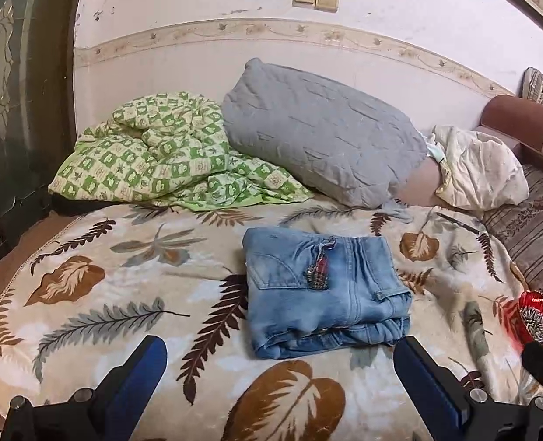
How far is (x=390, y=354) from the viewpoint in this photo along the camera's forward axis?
0.29 m

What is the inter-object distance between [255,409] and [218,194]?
1.570 feet

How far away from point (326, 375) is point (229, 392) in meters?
0.11

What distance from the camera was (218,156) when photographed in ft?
2.09

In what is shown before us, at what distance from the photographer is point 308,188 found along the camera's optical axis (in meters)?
0.74

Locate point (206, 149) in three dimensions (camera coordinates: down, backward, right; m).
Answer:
(-0.179, -0.638, -0.160)

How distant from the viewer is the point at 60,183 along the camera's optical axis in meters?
0.52

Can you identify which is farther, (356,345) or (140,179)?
(140,179)

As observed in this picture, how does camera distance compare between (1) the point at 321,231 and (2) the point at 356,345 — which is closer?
(2) the point at 356,345

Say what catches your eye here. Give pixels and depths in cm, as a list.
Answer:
- leaf-print blanket (289, 402): 23.1 cm
- grey quilted pillow (319, 135): 66.8 cm
- crumpled green checked cloth (162, 157): 63.1 cm
- small red-and-dark trinket (319, 271): 32.3 cm
- blue denim pants (324, 293): 29.7 cm

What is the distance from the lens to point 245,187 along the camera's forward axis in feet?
2.17

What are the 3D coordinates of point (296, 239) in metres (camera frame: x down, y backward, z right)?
(0.027, -0.378, 0.036)

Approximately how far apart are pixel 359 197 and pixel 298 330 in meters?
0.46

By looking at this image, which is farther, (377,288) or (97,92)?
(97,92)

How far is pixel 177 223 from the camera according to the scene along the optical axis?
53.8 cm

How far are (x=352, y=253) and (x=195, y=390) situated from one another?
0.927ft

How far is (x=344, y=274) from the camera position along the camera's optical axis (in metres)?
0.34

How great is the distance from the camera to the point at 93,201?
56.1 cm
